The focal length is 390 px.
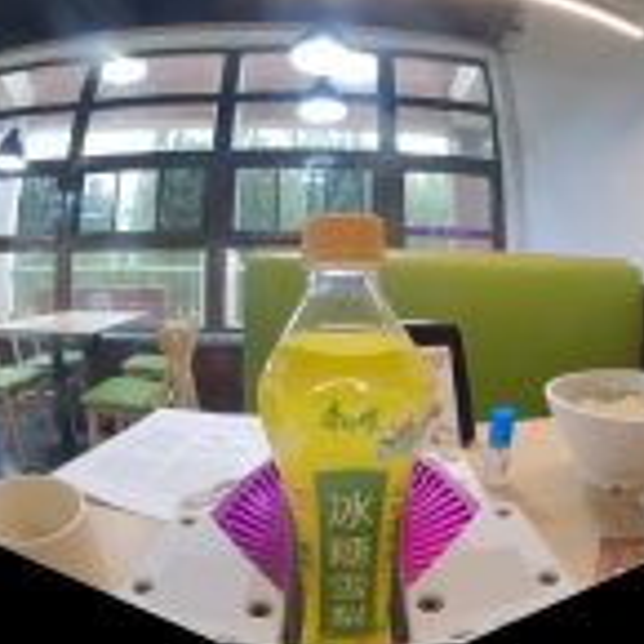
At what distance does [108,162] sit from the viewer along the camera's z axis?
265.2 centimetres

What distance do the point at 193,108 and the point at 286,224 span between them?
1273 millimetres

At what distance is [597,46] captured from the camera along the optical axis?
119.2cm

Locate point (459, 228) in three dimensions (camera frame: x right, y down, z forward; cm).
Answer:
(108.0, -73.1, 286.4)

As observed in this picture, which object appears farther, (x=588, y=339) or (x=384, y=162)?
(x=384, y=162)

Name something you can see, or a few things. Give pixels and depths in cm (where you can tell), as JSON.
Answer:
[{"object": "white bowl", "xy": [628, 419]}, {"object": "green sofa", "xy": [512, 308], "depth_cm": 104.6}, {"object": "small white cup", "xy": [28, 512]}, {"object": "yellow drink bottle", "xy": [344, 410]}]

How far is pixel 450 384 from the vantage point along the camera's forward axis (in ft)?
1.583

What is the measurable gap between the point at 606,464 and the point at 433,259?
875 millimetres

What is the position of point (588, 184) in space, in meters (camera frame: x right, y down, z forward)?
(1.430, -0.732, 1.628)

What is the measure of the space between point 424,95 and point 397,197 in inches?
37.95

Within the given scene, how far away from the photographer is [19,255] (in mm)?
2612

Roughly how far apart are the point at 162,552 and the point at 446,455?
12.48 inches

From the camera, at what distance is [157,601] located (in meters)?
0.171

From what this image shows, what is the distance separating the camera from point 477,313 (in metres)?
1.055

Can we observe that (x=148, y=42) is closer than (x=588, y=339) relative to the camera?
No

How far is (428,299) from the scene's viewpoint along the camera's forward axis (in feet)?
3.495

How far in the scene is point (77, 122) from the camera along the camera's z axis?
2522 millimetres

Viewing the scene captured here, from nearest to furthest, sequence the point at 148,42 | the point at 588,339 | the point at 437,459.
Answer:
the point at 437,459, the point at 588,339, the point at 148,42
